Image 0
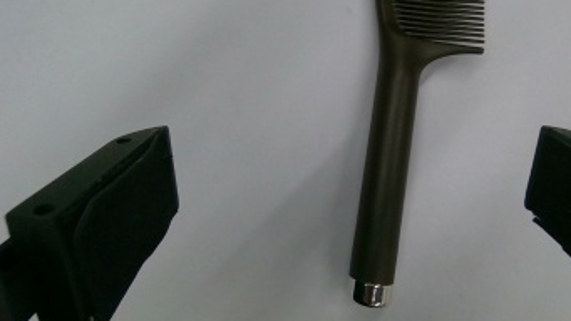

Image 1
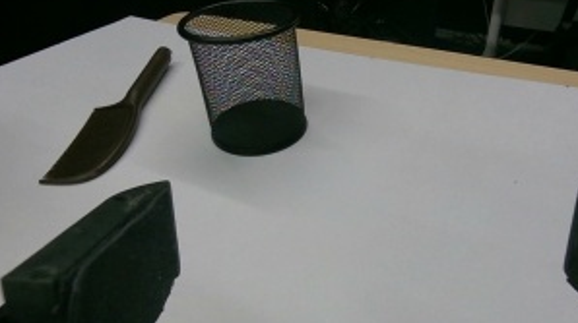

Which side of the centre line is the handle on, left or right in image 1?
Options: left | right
left
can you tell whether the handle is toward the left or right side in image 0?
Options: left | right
right
